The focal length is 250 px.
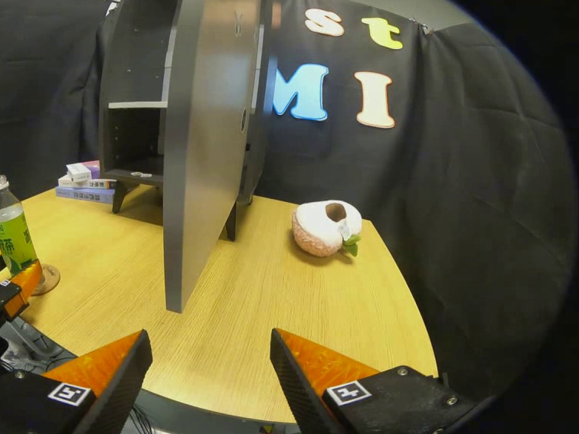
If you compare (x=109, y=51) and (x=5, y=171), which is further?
(x=5, y=171)

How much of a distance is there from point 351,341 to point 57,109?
1.312 m

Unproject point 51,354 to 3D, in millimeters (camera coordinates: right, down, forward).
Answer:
(-903, 667, 477)

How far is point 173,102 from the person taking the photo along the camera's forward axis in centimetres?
11.1

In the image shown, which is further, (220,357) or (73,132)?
(73,132)

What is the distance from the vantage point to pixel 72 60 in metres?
0.536

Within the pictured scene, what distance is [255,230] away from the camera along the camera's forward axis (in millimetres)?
615

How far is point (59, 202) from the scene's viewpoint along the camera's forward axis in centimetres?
48.0

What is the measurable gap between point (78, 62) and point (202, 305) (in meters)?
1.265

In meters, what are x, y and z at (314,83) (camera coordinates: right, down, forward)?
(0.135, -0.553, 0.786)

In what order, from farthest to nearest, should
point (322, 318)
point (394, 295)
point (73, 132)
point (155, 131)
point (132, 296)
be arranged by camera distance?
point (73, 132), point (155, 131), point (394, 295), point (322, 318), point (132, 296)

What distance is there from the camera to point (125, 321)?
257 millimetres

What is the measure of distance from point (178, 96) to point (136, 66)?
1.819 ft

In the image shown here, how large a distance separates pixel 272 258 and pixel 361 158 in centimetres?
57.5

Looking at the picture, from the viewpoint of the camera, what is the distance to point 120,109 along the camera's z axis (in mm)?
418

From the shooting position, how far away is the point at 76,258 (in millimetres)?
326

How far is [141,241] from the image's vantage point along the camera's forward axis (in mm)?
444
